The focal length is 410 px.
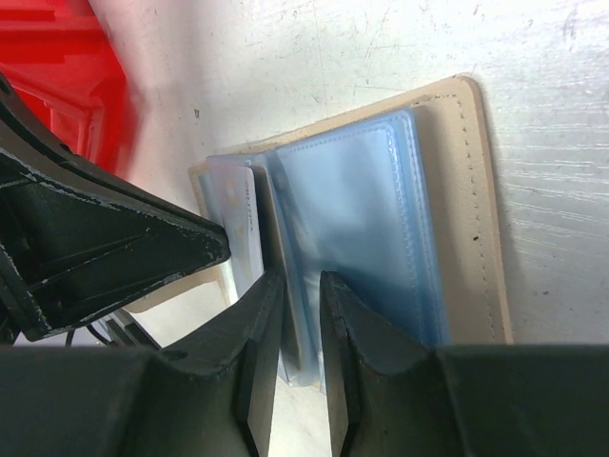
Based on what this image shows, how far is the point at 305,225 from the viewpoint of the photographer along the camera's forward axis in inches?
5.78

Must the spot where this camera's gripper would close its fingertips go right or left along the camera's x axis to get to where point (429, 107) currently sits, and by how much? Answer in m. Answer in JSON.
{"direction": "right", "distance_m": 0.033}

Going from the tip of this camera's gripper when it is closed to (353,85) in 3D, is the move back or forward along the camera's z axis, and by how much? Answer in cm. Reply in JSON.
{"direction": "back", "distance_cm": 2.9}

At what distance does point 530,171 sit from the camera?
9.0 cm

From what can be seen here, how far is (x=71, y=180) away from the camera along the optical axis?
6.23 inches

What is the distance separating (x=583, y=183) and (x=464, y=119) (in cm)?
2.8

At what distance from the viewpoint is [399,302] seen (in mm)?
120

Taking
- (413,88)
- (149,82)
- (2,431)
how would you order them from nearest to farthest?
(2,431) < (413,88) < (149,82)

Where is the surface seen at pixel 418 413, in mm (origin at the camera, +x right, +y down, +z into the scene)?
(12, 20, 44)

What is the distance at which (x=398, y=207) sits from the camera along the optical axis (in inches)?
4.34

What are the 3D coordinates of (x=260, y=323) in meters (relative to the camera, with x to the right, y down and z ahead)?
(-0.010, 0.022, 0.095)

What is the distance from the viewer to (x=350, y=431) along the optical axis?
0.249ft

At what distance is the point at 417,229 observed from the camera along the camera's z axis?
108mm

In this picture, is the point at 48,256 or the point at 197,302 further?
the point at 197,302

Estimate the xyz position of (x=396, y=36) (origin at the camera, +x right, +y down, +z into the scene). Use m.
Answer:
(0.023, -0.049, 0.104)

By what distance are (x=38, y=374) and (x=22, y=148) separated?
14.6 cm

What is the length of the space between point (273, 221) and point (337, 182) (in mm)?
40

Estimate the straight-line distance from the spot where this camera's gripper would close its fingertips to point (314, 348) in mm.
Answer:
42

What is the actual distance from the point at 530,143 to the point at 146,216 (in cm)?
14.5

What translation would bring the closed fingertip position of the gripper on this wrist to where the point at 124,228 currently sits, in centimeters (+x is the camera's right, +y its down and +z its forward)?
(-7.4, -1.8, 2.3)

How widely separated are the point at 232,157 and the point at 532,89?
0.376ft

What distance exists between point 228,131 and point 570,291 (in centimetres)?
14.1

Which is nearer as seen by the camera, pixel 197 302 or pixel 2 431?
pixel 2 431

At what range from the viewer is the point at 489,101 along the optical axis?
9.2cm

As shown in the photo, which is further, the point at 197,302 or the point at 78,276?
the point at 197,302

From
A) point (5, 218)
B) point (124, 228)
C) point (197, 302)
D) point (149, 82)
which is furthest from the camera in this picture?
point (197, 302)

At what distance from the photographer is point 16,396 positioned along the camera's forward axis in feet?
0.10
